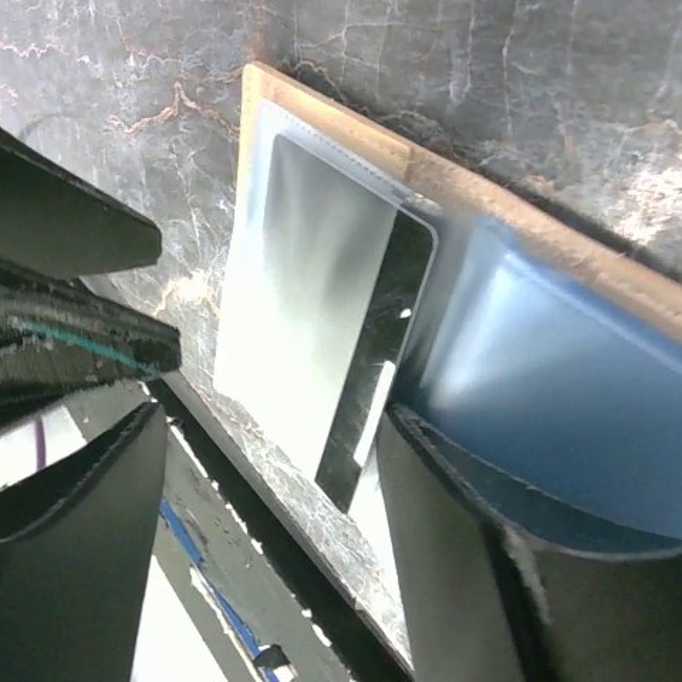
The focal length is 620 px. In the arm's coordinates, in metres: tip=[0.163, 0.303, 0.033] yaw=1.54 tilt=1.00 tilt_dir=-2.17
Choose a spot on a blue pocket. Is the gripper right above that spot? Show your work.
Blue pocket: at (601, 414)
Where the gripper would land: (336, 388)
Gap right in the image ~ 0.065 m
Gap up in the image ~ 0.023 m (measured in the arm's xy plane; from this camera angle, the point appears below the landing spot)
Image right, in the arm's axes = (cos(yaw), sin(yaw)) = (cos(1.54), sin(1.54)) = (0.031, 1.000)
Image up, in the arm's axes = (-sin(yaw), cos(yaw)) = (-1.000, 0.031)
Move = gap right * image right + gap up * image up = 0.065 * (0.031, 1.000) + 0.023 * (-1.000, 0.031) = (-0.021, 0.066) m
Target = tip + move = (0.163, 0.303) + (-0.021, 0.066) = (0.142, 0.369) m
Distance to move = sqrt((-0.021)**2 + 0.066**2) = 0.069 m
Lined up (within 0.02 m)? 0.069 >= 0.02, so no
